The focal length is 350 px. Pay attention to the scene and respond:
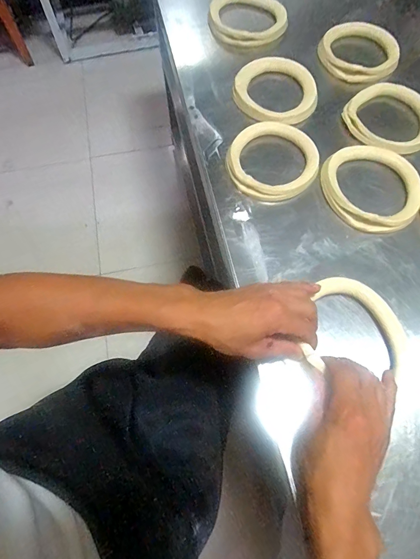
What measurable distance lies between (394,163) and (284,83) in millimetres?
233

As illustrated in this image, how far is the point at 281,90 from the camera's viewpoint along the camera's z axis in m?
0.59

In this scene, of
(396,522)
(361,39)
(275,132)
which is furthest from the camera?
(361,39)

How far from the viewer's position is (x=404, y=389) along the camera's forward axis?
38.8cm

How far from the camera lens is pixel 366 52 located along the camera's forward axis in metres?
0.64

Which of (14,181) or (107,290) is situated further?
(14,181)

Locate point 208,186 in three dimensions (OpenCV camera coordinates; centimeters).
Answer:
(-0.2, -13.7, 51.2)

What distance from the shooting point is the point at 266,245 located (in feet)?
1.51

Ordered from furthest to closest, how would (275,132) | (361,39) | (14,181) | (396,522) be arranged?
(14,181) → (361,39) → (275,132) → (396,522)

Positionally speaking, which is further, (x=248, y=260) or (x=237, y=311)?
(x=248, y=260)

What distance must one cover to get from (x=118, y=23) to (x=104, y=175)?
107.2 centimetres

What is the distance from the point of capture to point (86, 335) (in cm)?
37.8

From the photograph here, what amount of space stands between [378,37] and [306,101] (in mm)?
218

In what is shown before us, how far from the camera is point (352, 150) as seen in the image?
522 millimetres

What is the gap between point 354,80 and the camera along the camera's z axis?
0.62 meters

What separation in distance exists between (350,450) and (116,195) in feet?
4.37

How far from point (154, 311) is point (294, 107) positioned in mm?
430

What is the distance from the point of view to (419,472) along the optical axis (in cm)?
35.8

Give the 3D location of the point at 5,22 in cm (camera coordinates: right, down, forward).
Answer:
(-105.3, -132.7, 179.0)

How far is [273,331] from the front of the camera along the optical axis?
341 millimetres

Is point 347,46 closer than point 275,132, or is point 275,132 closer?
point 275,132

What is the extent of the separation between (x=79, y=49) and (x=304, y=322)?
222.2 cm

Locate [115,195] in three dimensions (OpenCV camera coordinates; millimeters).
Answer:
(-387, -345, 1426)
